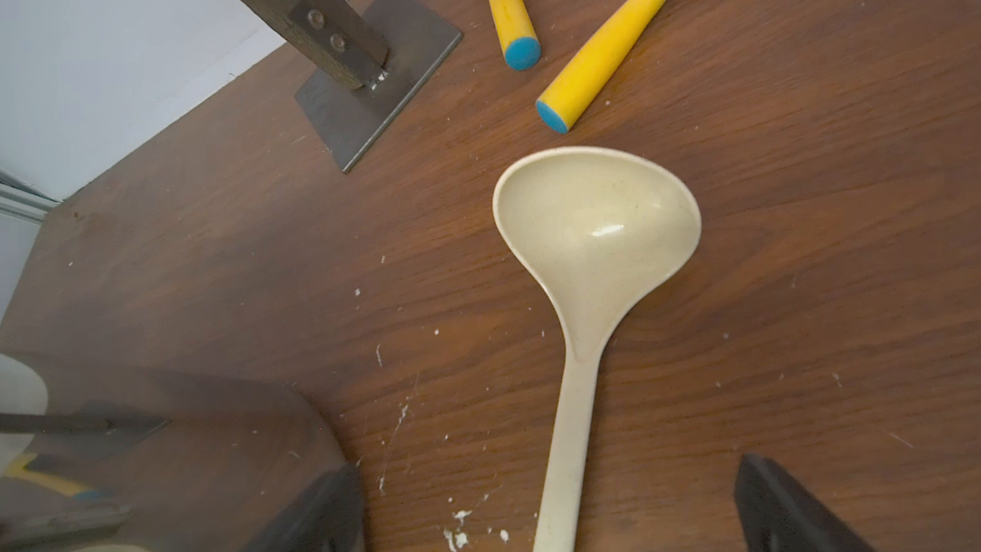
The left-right offset of the cream-beige plastic ladle-like spoon at [580, 390] with respect to the end effector is 2.0cm right.
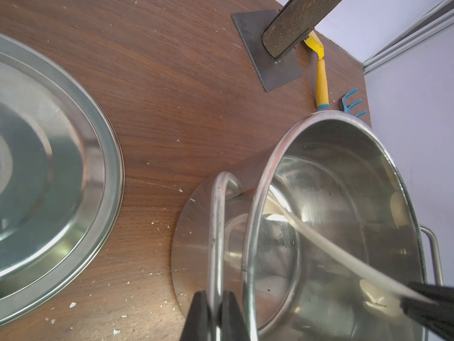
The left-right offset of the flat round steel lid at [28, 178] with respect to the end effector is 18.2cm left.
